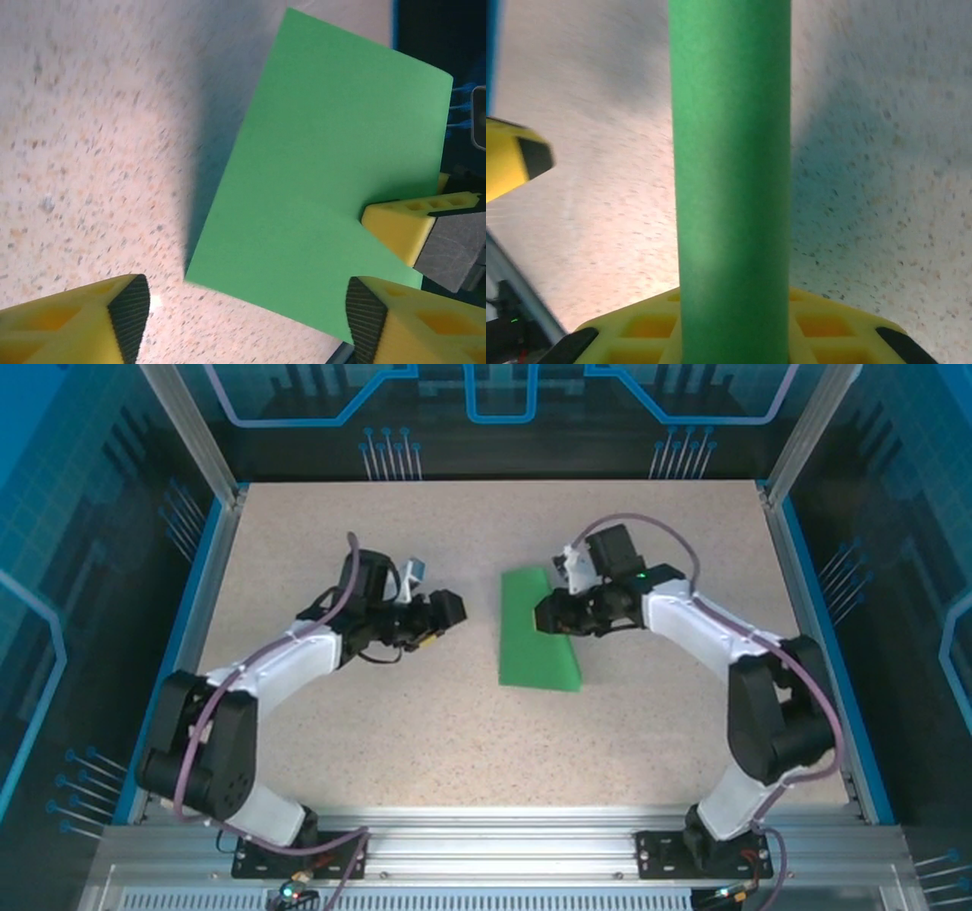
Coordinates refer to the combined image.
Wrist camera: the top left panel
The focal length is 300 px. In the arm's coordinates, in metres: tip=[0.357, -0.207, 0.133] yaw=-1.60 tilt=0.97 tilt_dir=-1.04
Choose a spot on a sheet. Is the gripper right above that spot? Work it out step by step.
Sheet: at (326, 167)
Spot straight below the gripper: (85, 237)
Error right in the image ≈ 0.109 m
Error up in the image ≈ 0.042 m
Image right, in the arm's axes = (cos(yaw), sin(yaw)) = (cos(-1.60), sin(-1.60)) = (-0.029, -1.000)
Image up, in the arm's axes = (-sin(yaw), cos(yaw)) = (1.000, -0.029)
Move = error right · image right + error up · image up = 0.109 · (-0.029, -1.000) + 0.042 · (1.000, -0.029) = (0.039, -0.110) m
Goal = tip + move = (0.357, -0.207) + (0.039, -0.110) = (0.396, -0.317) m
Distance to move = √(0.039² + (-0.110)²) = 0.117 m
Lined up (within 0.02 m)? 0.117 ≥ 0.02, so no
